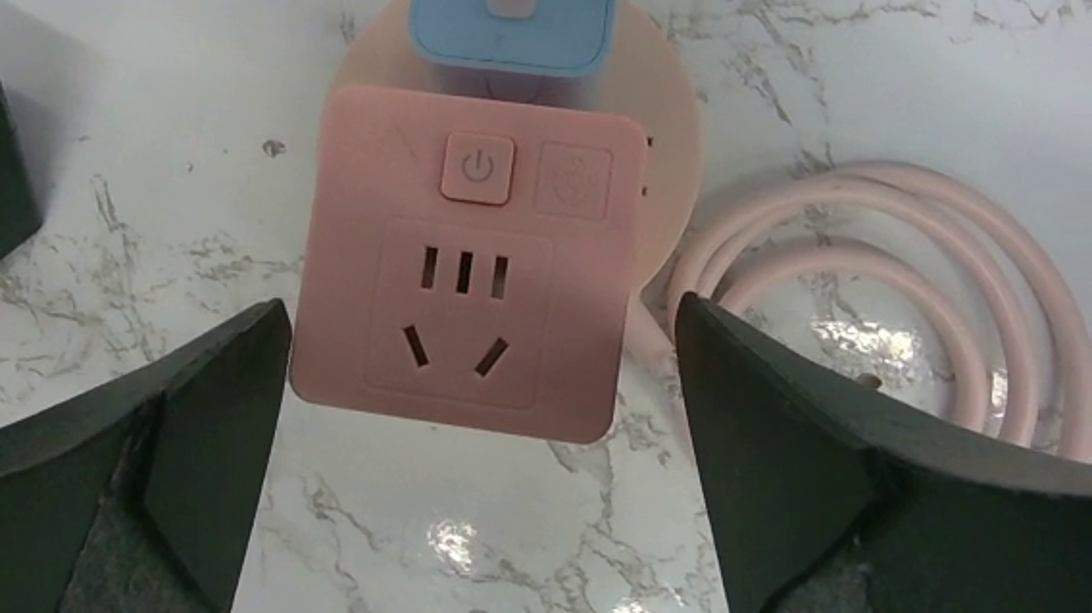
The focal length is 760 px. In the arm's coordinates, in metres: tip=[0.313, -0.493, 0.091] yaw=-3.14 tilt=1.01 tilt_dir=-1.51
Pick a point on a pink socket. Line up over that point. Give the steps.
Pink socket: at (470, 275)
Spot straight below the gripper: (479, 316)
Offset right in the image ≈ 0.000 m
Offset up in the image ≈ 0.007 m
Image right, in the arm's axes = (cos(yaw), sin(yaw)) = (cos(-3.14), sin(-3.14)) = (-1.000, -0.002)
Image up, in the arm's axes = (-sin(yaw), cos(yaw)) = (0.002, -1.000)
Move = offset right * image right + offset up * image up = 0.000 * (-1.000, -0.002) + 0.007 * (0.002, -1.000) = (0.000, -0.007) m
Target = tip + move = (0.313, -0.493) + (0.000, -0.007) = (0.313, -0.500) m
Length of the move = sqrt(0.000^2 + (-0.007)^2) = 0.007 m
Already lined up (within 0.02 m)? 0.007 < 0.02, so yes
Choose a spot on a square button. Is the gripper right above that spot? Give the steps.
Square button: at (479, 162)
Spot straight below the gripper: (479, 316)
Offset right in the image ≈ 0.002 m
Offset up in the image ≈ 0.027 m
Image right, in the arm's axes = (cos(yaw), sin(yaw)) = (cos(-3.14), sin(-3.14)) = (-1.000, -0.002)
Image up, in the arm's axes = (-sin(yaw), cos(yaw)) = (0.002, -1.000)
Move = offset right * image right + offset up * image up = 0.002 * (-1.000, -0.002) + 0.027 * (0.002, -1.000) = (-0.002, -0.027) m
Target = tip + move = (0.313, -0.493) + (-0.002, -0.027) = (0.311, -0.520) m
Length of the move = sqrt((-0.002)^2 + (-0.027)^2) = 0.027 m
Lined up (within 0.02 m)? 0.027 >= 0.02, so no
